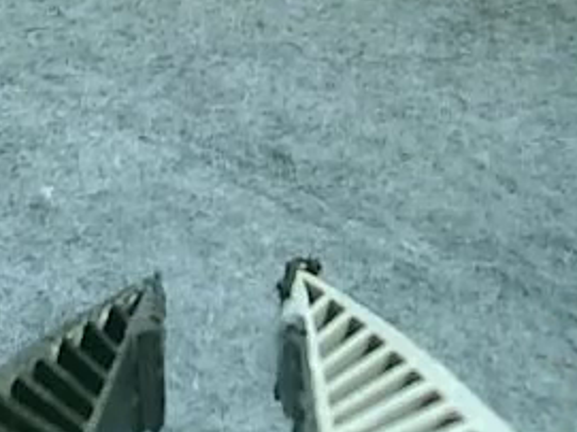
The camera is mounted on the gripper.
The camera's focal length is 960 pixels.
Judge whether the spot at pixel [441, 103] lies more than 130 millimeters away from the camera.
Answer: Yes
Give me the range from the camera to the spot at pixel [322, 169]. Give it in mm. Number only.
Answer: 244
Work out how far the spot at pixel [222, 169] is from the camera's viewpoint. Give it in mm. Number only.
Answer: 244
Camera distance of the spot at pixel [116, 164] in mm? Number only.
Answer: 244
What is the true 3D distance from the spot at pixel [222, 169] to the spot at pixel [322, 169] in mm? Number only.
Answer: 25
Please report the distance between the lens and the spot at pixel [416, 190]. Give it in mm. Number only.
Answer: 240
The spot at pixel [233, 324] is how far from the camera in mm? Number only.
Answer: 218
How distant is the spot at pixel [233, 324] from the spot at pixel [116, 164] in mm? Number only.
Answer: 56
